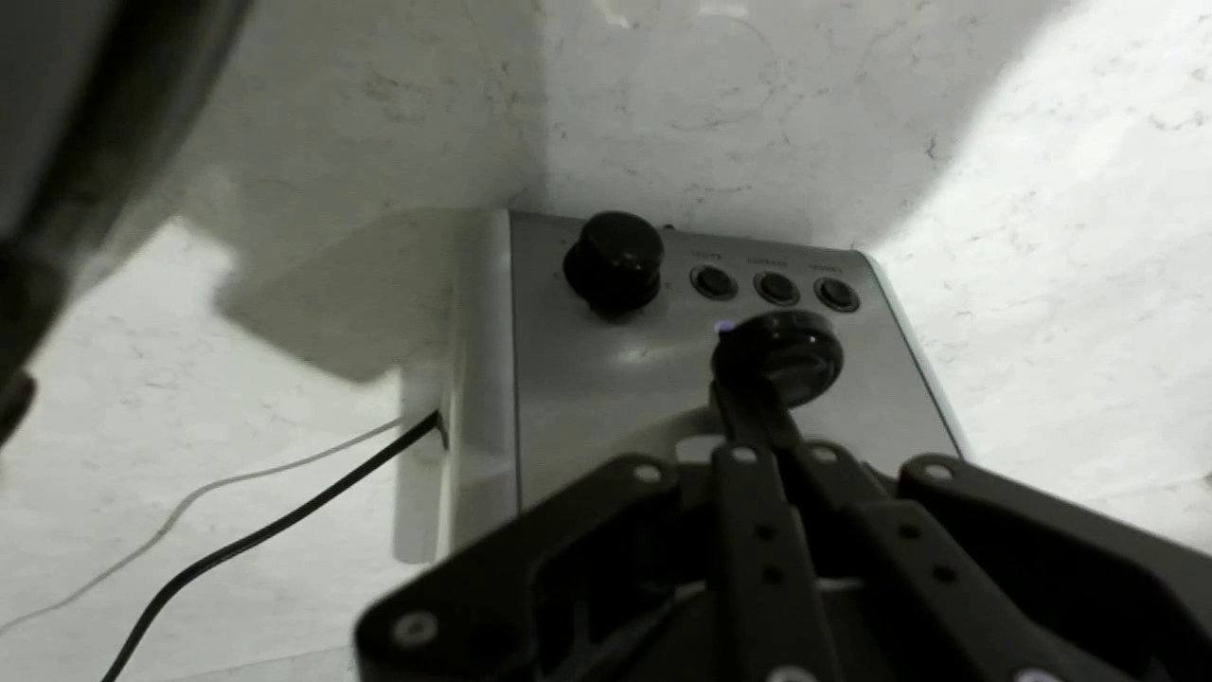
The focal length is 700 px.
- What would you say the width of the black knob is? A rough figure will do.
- Approx. 3 cm
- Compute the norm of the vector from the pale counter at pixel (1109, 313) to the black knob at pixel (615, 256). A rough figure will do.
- Approx. 28 cm
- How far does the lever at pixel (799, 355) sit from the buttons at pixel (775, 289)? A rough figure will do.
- Approx. 7 cm
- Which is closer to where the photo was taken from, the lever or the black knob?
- The lever
